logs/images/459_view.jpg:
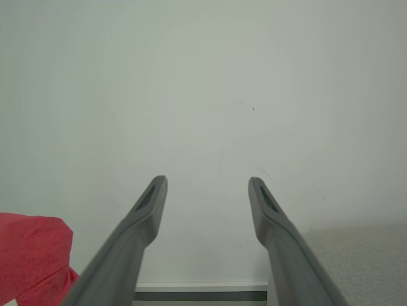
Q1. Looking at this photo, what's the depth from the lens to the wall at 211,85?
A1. The range from the camera to the wall at 211,85 is 50.6 centimetres.

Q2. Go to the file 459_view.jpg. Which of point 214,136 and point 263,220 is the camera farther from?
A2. Comparing how far point 214,136 and point 263,220 are from the camera, the farther is point 214,136.

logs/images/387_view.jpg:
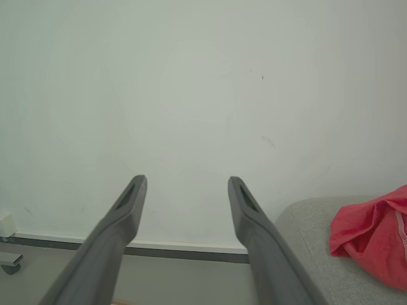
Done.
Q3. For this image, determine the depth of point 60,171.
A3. Point 60,171 is at a depth of 68.0 centimetres.

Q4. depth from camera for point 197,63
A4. The depth of point 197,63 is 53.1 centimetres.

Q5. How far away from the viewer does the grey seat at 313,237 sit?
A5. The camera sees the grey seat at 313,237 at a depth of 35.5 centimetres.

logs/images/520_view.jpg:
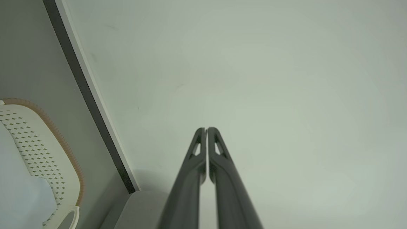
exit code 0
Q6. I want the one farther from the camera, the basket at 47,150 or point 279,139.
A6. Looking at the basket at 47,150 and point 279,139, the one further back is point 279,139.

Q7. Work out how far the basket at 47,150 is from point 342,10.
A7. Point 342,10 lies at a distance from the basket at 47,150 of about 85.3 centimetres.

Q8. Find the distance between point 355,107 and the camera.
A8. The distance from the camera to point 355,107 is 59.7 centimetres.

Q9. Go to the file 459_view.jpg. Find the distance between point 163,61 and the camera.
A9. Seen from the camera, point 163,61 lies at a depth of 50.5 centimetres.

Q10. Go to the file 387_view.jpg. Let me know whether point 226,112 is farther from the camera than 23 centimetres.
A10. yes

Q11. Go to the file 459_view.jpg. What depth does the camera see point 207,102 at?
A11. Point 207,102 is at a depth of 51.6 centimetres.

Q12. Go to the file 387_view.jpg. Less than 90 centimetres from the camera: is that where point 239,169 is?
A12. yes

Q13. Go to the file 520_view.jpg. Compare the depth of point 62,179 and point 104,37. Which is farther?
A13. When point 62,179 and point 104,37 are compared by camera distance, the farther is point 104,37.

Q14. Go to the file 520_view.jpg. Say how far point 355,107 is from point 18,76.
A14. The segment joining point 355,107 and point 18,76 has a length of 104.3 centimetres.

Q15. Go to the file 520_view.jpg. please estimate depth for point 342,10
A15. The camera depth at point 342,10 is 47.2 centimetres.

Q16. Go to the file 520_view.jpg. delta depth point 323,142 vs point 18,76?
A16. Taking point 18,76 as the reference, point 323,142 is farther away by 26.1 centimetres.

